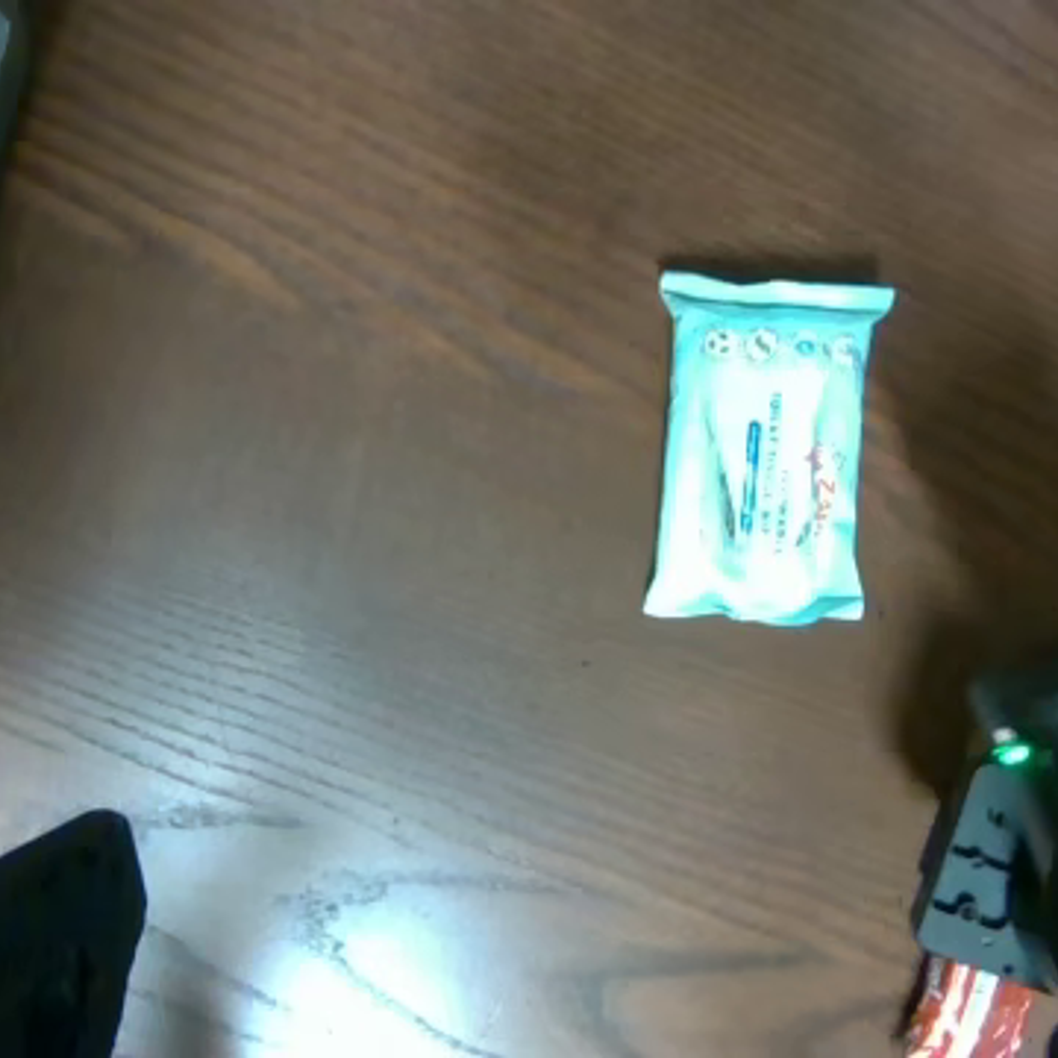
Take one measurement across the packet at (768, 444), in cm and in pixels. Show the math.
Real size ≈ 12.8 cm
Edges: (757, 620), (779, 283)
Apparent size = √((779 - 757)² + (620 - 283)²) = 338 px
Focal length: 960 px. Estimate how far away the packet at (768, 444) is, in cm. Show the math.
Depth = focal length × real size / apparent size = 960 × 12.8 / 338 = 36.4 cm
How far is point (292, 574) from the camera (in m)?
0.355
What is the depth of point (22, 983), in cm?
8.0
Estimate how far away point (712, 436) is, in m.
0.355
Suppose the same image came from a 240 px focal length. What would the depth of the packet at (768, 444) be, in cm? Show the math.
Depth = focal length × real size / apparent size = 240 × 12.8 / 338 = 9.1 cm
